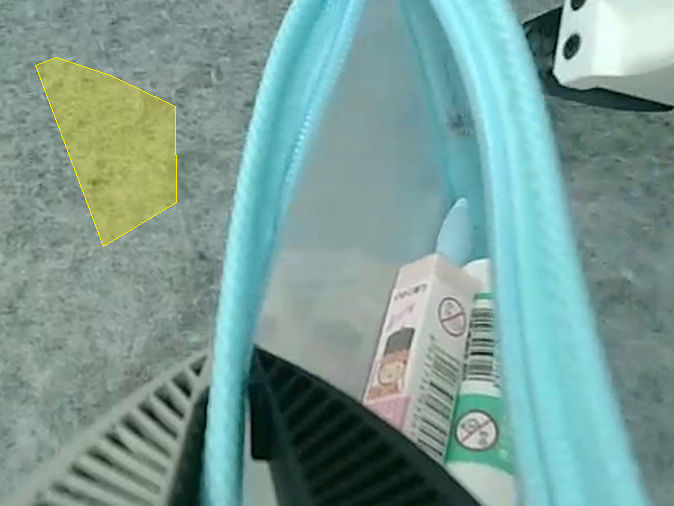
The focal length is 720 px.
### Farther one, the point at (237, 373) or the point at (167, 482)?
the point at (237, 373)

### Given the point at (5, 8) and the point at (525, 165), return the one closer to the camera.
the point at (525, 165)

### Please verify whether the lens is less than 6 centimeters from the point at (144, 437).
no

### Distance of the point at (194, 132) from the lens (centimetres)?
31.4 centimeters

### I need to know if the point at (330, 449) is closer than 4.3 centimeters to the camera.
no

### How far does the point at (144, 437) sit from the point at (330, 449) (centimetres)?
2.8 centimeters

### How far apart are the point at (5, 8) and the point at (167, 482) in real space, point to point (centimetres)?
34.3 centimeters

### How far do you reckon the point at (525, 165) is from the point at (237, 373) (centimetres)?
5.8 centimeters

